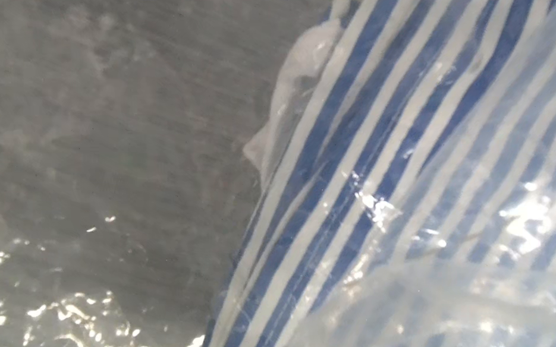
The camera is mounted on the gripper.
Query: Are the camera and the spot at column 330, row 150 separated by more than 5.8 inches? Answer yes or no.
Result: No.
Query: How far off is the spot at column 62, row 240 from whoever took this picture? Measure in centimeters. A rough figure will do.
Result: Its depth is about 11 centimeters.
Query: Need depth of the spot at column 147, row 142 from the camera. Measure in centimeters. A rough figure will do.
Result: Estimated at 11 centimeters.
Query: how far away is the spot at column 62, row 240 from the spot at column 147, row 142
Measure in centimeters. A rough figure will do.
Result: They're about 4 centimeters apart.
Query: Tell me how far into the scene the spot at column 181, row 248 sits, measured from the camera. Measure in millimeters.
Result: The spot at column 181, row 248 sits about 116 millimeters away.
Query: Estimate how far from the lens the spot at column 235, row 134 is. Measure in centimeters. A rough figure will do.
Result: Roughly 11 centimeters.
